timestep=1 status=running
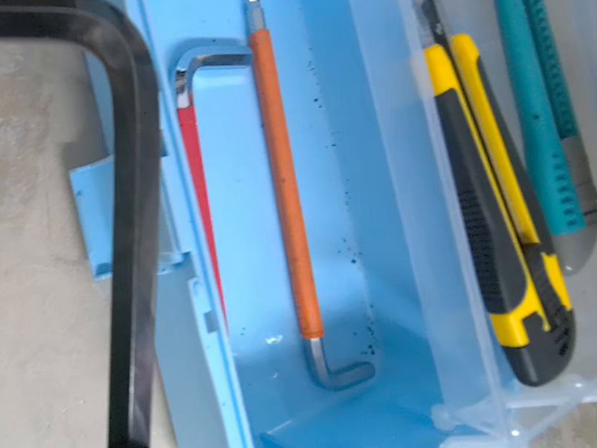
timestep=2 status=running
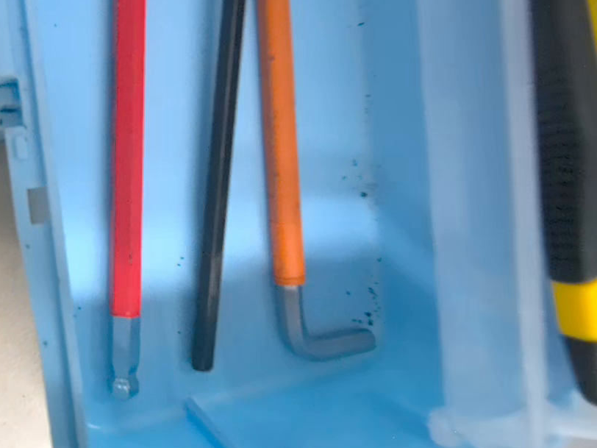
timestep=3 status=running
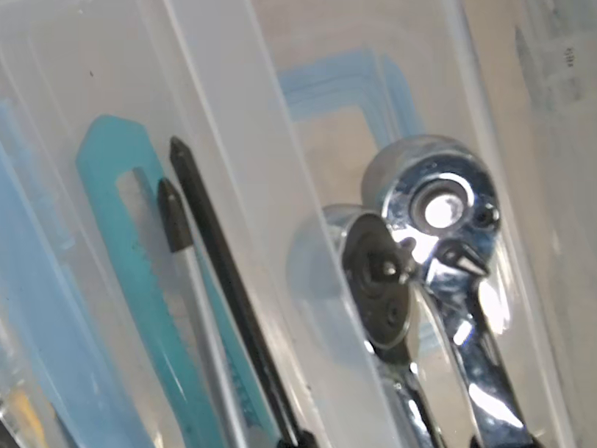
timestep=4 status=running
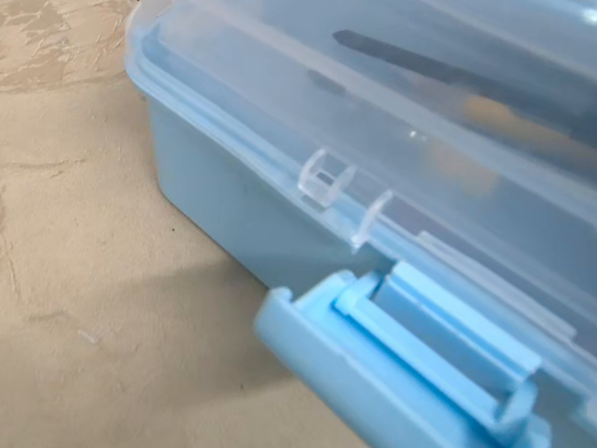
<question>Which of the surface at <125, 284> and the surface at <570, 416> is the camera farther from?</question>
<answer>The surface at <125, 284> is further away.</answer>
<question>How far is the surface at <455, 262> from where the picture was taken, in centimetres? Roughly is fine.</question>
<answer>The camera is 13 cm from the surface at <455, 262>.</answer>
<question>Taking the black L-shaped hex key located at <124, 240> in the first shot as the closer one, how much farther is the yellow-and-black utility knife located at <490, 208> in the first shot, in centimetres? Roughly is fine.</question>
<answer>Looks like 16 cm.</answer>
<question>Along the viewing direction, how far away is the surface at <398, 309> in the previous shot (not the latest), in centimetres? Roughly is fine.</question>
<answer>Maybe 13 cm.</answer>
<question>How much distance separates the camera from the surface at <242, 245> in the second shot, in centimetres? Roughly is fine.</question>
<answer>Roughly 19 cm from the viewpoint.</answer>
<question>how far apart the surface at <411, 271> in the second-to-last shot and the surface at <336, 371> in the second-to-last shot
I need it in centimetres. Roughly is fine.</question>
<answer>Roughly 3 cm in a straight line.</answer>
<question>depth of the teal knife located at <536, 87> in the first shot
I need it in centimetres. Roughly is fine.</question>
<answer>28 cm or so.</answer>
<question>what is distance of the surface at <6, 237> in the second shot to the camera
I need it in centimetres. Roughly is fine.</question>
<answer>Roughly 15 cm from the viewpoint.</answer>
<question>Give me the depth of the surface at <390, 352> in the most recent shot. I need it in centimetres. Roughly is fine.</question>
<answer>Looks like 11 cm.</answer>
